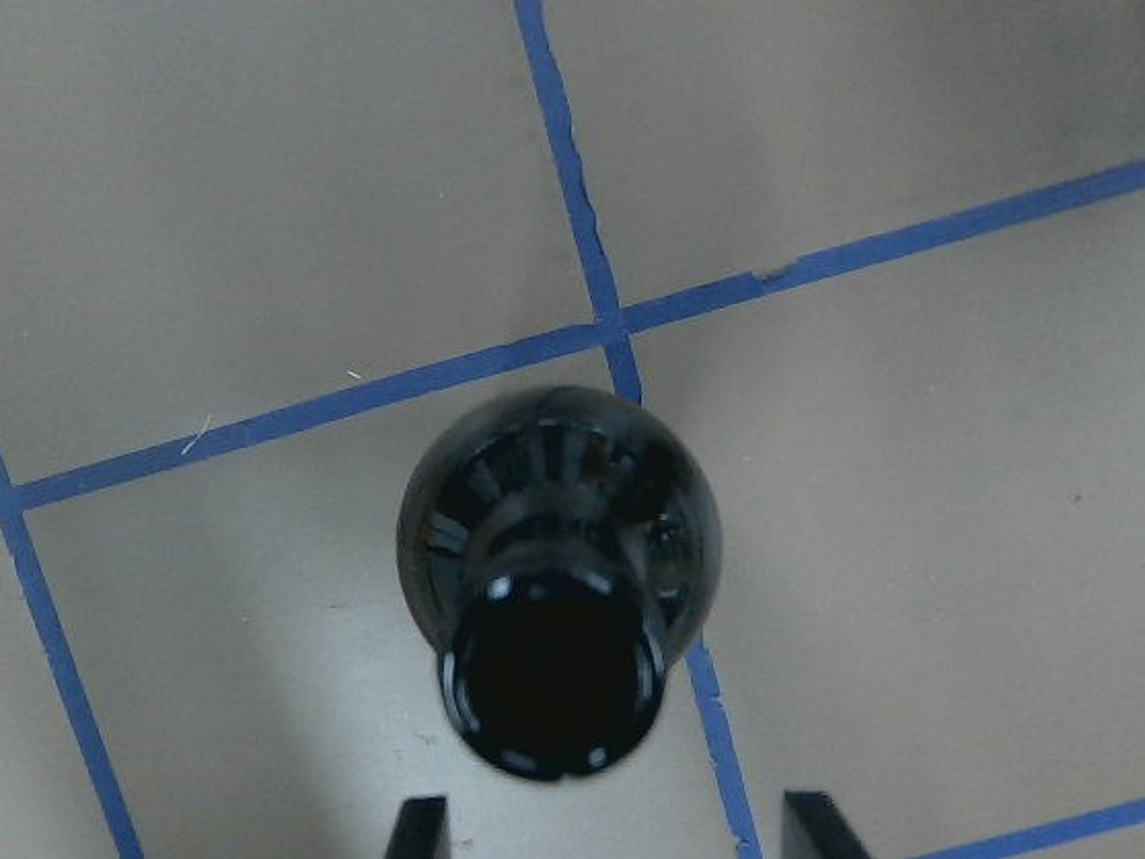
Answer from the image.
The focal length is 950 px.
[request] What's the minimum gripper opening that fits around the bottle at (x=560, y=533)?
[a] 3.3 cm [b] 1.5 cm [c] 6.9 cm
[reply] c
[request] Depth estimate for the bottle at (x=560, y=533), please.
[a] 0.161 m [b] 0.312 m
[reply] a
